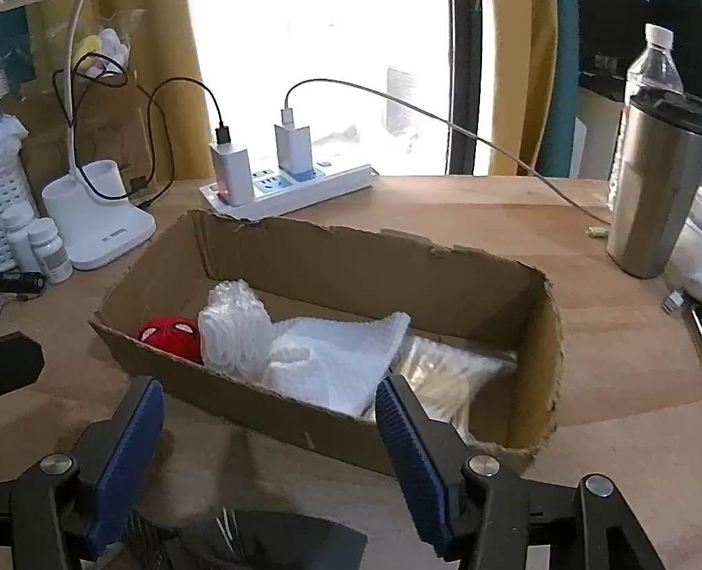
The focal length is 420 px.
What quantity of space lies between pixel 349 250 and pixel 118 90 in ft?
1.081

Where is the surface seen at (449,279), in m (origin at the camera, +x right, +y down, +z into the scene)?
(0.064, -0.003, 0.267)

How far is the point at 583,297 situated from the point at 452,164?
110.4cm

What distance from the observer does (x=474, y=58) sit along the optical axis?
109.4 centimetres

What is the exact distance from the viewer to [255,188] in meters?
0.425

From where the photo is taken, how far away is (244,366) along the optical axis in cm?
21.8

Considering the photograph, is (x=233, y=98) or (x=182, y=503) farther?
(x=233, y=98)

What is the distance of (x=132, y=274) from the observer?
0.251 meters

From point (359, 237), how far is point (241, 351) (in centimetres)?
10.7

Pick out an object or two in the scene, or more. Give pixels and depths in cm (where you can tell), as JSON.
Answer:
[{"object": "red plush ball", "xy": [171, 337], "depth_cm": 24.7}, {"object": "open cardboard box", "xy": [344, 242], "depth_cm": 27.7}, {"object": "steel tumbler", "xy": [657, 188]}]

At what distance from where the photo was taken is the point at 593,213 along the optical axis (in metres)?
0.432

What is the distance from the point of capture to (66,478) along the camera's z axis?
0.200 feet

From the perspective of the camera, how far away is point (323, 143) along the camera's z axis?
1.979 m

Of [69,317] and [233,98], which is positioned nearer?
[69,317]

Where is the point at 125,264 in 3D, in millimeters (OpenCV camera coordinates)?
(-218, -20, 366)

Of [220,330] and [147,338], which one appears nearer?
[220,330]

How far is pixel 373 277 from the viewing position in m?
0.285

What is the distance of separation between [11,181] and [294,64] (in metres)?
1.552
